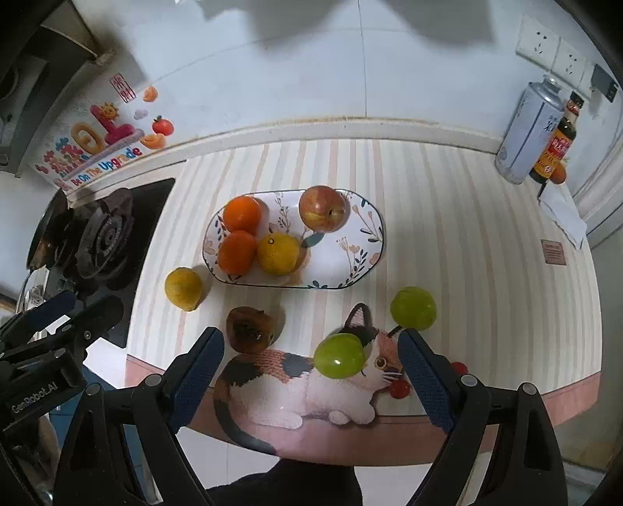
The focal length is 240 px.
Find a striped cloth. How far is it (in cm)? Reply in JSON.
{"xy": [463, 234], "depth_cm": 33.1}
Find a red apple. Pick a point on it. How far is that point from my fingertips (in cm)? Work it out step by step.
Where the fingertips would meet: pixel (311, 331), depth: about 12.9 cm
Red apple: pixel (321, 204), depth: about 31.1 cm
Ahead = object depth - fingertip depth = 31.1 - 12.9 = 18.2 cm
Right of the fingertips: about 1.5 cm
Down from the fingertips: about -11.5 cm
Distance = sqrt(ahead^2 + right^2 + down^2) = sqrt(18.2^2 + 1.5^2 + (-11.5)^2) = 21.6 cm
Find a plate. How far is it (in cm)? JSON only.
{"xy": [334, 260], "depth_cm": 34.5}
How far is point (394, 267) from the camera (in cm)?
33.4
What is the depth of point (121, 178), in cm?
56.4
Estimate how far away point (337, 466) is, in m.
0.247
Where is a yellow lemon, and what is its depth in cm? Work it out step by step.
Location: (277, 250)
Edge pixels: (272, 274), (282, 232)
Apparent span = sqrt((282 - 272)^2 + (274 - 232)^2) = 43 px
True span: about 5.7 cm
Distance = focal length * true span / apparent span = 240 * 5.7 / 43 = 31.8 cm
